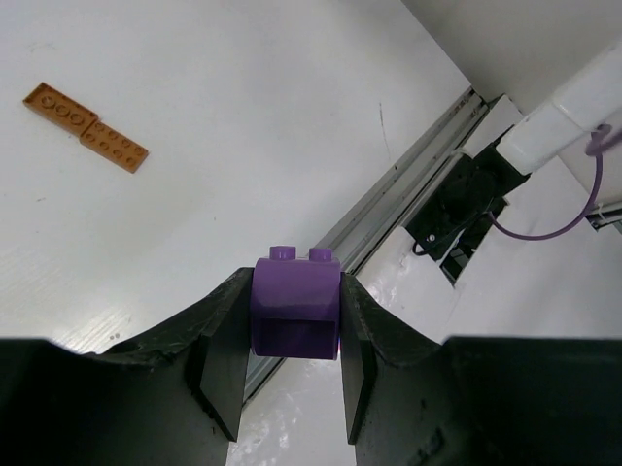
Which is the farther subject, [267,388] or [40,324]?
[267,388]

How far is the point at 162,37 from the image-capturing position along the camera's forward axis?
488mm

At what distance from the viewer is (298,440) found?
426mm

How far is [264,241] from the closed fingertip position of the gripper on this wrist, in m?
0.327

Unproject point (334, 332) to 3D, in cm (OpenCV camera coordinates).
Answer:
(0.9, 3.5, 13.8)

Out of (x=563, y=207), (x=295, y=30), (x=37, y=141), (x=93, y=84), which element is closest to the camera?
(x=37, y=141)

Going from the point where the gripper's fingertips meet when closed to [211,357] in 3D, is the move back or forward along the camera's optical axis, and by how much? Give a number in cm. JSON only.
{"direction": "back", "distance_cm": 6.8}

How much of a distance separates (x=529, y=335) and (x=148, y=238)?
1.909 ft

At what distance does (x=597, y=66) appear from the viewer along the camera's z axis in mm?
348

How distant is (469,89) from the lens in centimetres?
71.9

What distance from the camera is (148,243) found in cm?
41.8

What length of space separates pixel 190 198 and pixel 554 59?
0.638m

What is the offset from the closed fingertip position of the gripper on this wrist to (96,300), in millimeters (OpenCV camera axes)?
(-212, 48, 236)

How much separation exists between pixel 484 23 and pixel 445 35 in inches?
2.96

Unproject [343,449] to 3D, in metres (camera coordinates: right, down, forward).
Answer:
(0.038, 0.250, 0.446)

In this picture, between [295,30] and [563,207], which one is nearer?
[295,30]

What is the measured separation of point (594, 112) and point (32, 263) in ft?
1.865

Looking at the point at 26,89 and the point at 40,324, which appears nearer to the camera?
the point at 40,324

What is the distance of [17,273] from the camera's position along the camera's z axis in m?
0.364

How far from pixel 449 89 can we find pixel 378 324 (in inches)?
27.51

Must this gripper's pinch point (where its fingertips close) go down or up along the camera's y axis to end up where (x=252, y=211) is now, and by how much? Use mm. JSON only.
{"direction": "up", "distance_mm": 48}

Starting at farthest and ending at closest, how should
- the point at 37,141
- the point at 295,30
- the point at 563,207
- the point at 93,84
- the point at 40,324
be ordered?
1. the point at 563,207
2. the point at 295,30
3. the point at 93,84
4. the point at 37,141
5. the point at 40,324

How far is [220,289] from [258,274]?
0.074 ft

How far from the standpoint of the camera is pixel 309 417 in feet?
1.434

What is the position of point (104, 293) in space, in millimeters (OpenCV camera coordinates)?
(-212, 59, 389)

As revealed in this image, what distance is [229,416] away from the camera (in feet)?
0.336

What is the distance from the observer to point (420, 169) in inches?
24.48
